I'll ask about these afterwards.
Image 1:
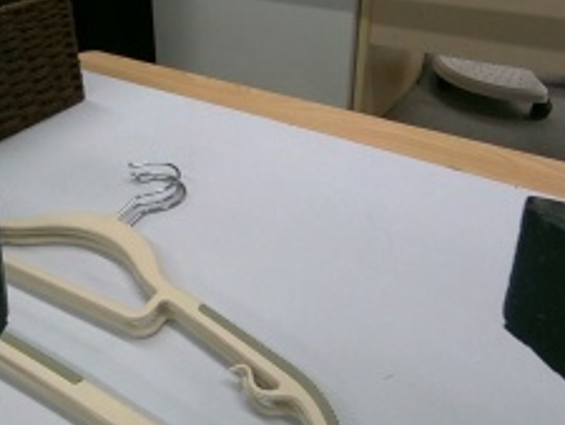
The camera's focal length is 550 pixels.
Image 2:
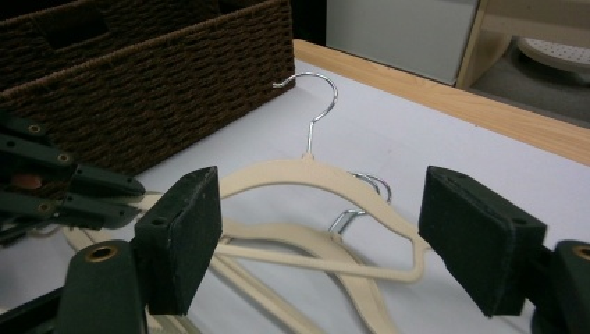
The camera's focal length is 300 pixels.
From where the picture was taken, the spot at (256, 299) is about 0.221 metres away.
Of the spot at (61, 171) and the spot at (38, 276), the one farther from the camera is the spot at (38, 276).
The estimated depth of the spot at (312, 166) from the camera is 0.204 metres.
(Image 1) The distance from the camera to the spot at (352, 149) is 0.496 metres.
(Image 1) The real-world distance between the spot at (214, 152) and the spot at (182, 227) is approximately 0.114 metres.
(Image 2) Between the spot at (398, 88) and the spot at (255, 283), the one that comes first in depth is the spot at (255, 283).
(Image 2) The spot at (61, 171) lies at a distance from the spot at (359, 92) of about 0.340 metres.
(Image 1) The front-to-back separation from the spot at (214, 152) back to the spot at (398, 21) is 1.010 metres.
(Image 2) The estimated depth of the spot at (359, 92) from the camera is 0.410 metres.
